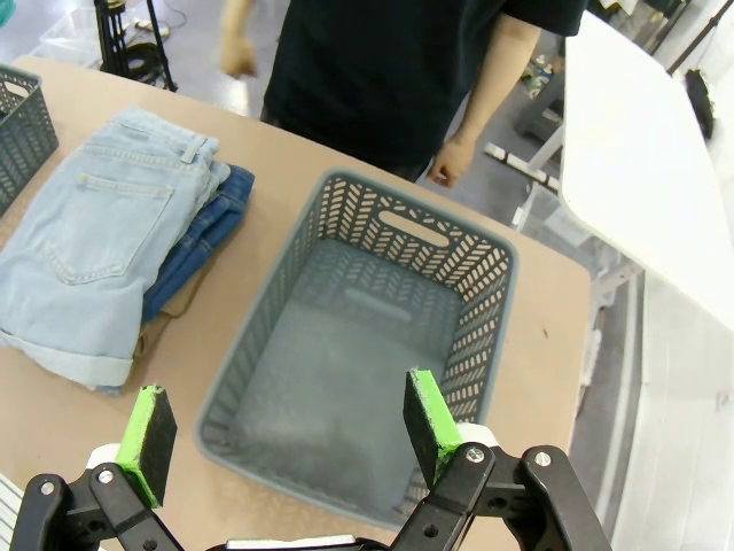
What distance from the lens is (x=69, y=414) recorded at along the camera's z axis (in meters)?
0.363

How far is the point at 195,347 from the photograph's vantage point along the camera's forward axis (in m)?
0.430

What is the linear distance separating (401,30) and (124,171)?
395 millimetres

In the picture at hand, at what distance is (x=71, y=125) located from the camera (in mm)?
509

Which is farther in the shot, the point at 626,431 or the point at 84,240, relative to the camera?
the point at 626,431

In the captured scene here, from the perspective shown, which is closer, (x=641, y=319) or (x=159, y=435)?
(x=159, y=435)

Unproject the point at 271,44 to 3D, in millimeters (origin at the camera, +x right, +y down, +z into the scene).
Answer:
(-509, -1276, 1921)

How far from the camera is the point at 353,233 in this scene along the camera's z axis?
49.4cm

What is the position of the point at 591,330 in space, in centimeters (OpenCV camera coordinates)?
(97.5, 20.0, 161.9)

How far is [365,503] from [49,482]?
38.8cm

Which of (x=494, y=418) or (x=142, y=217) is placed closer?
(x=142, y=217)

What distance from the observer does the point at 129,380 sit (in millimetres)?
396

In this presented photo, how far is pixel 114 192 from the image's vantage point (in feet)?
1.240

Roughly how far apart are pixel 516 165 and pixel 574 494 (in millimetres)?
2020

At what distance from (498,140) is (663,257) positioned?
1.478 metres

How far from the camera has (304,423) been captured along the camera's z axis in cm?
41.9

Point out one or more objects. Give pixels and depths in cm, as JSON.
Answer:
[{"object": "darker mid-blue shorts", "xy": [208, 230], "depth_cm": 44.6}]

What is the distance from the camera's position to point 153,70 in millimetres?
1680
